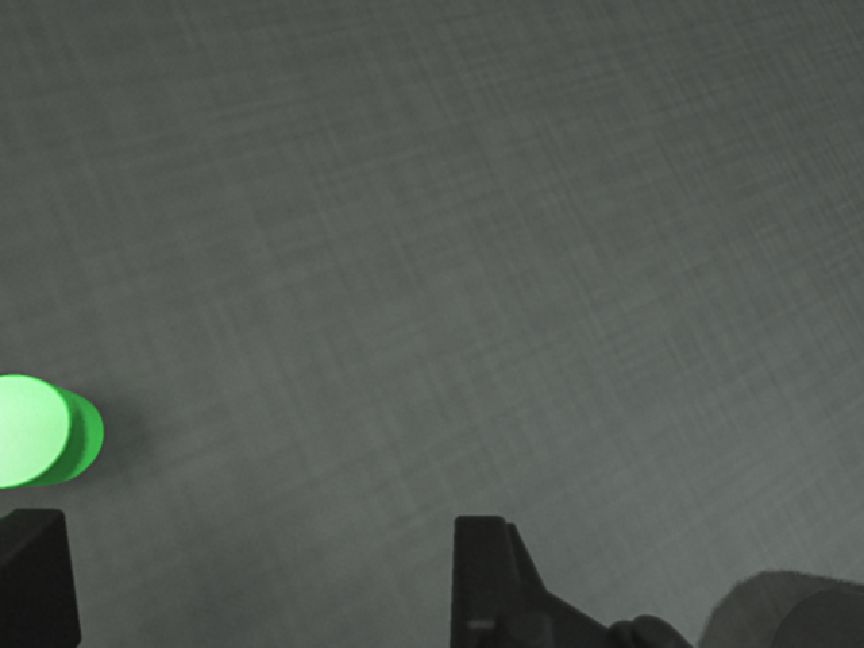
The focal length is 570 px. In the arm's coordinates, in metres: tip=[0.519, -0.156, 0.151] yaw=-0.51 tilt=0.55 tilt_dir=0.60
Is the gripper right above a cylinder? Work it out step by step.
Cylinder: pixel (45, 432)
Where the gripper would land: (262, 536)
Gap right in the image ≈ -0.047 m
Gap up in the image ≈ 0.024 m
Image right, in the arm's axes = (cos(yaw), sin(yaw)) = (cos(-0.51), sin(-0.51)) = (0.873, -0.488)
Image up, in the arm's axes = (-sin(yaw), cos(yaw)) = (0.488, 0.873)
Move = gap right × image right + gap up × image up = -0.047 × (0.873, -0.488) + 0.024 × (0.488, 0.873) = (-0.029, 0.044) m
Goal = tip + move = (0.519, -0.156) + (-0.029, 0.044) = (0.490, -0.112) m
Length of the move = √((-0.029)² + 0.044²) = 0.053 m
Lined up (within 0.02 m)? 0.053 ≥ 0.02, so no
